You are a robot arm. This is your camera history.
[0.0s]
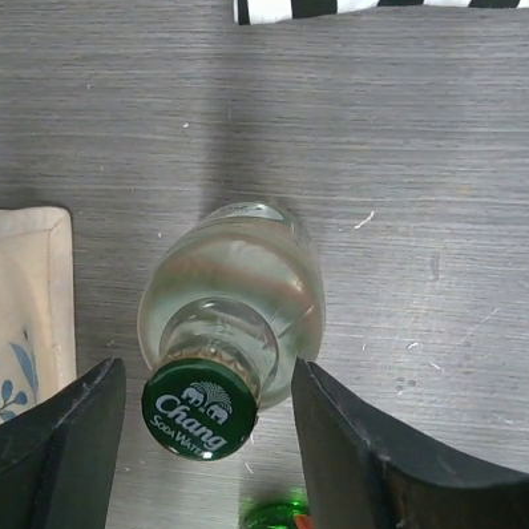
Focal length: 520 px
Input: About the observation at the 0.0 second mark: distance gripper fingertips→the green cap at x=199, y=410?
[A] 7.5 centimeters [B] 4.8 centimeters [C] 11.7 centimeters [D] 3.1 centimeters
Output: D
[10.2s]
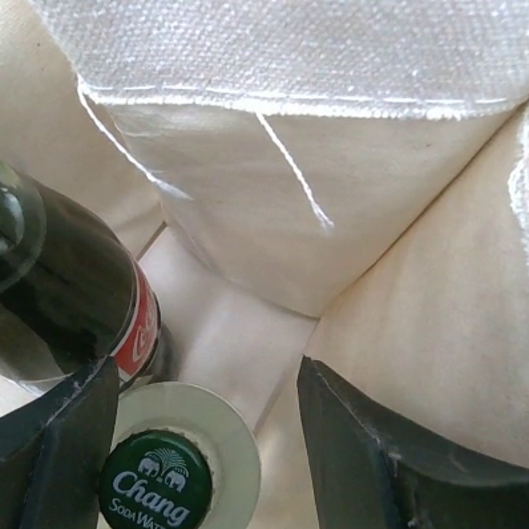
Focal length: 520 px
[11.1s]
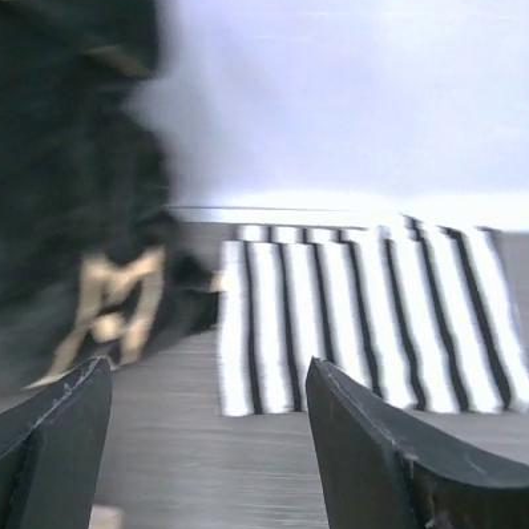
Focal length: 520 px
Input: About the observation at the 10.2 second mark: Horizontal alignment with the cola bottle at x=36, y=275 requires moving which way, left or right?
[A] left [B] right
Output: A
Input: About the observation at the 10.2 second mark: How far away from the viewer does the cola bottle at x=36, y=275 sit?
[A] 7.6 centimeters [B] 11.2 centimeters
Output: B
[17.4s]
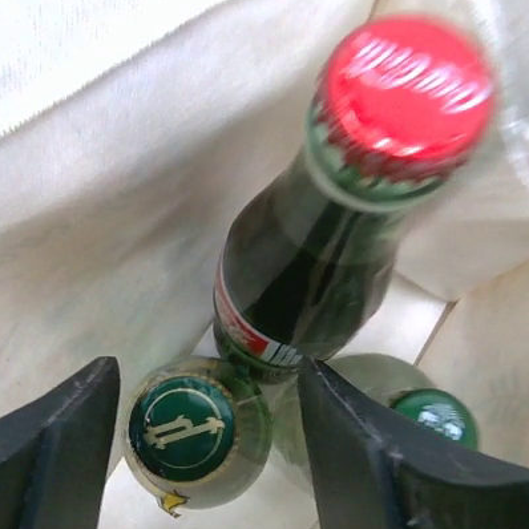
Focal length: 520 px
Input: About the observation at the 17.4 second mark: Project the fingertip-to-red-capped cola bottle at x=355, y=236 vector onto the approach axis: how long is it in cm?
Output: 0.6 centimeters
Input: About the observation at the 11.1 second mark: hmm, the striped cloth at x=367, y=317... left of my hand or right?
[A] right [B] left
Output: A
